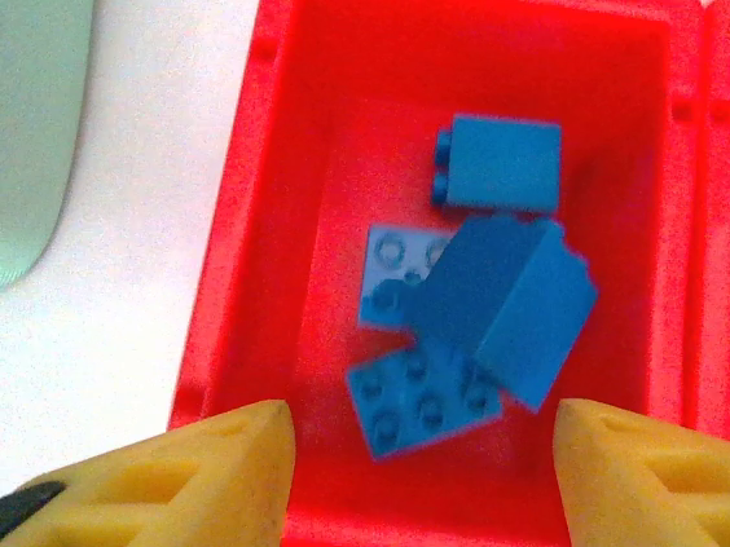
If the image is revealed gradually from the bottom up, which of the blue brick at (x=418, y=396) or the blue lego at (x=501, y=163) appears first?
the blue brick
Suppose you stand behind the camera facing the same way. Which shoulder, left or right, is the blue lego at (x=501, y=163) farther from?
left
